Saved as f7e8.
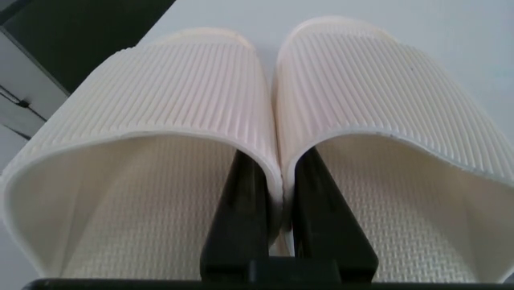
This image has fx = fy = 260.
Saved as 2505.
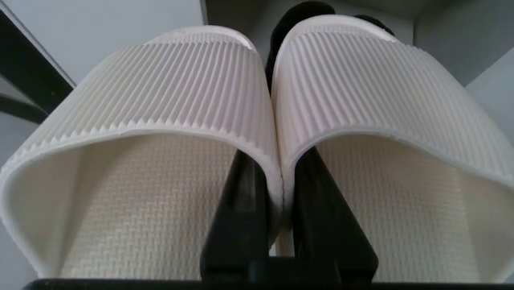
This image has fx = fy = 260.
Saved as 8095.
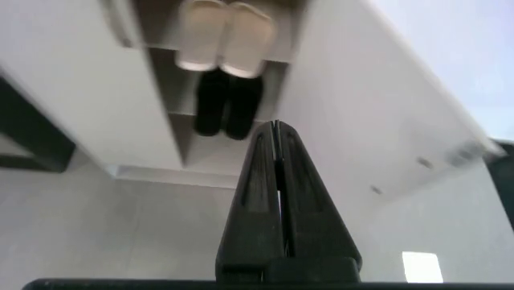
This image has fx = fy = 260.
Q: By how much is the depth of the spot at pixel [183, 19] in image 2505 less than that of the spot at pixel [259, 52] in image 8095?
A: 6.6 inches
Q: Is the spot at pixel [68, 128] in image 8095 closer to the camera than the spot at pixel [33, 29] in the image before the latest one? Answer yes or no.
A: No
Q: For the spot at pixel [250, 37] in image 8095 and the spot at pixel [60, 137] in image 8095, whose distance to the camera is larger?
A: The spot at pixel [60, 137] in image 8095
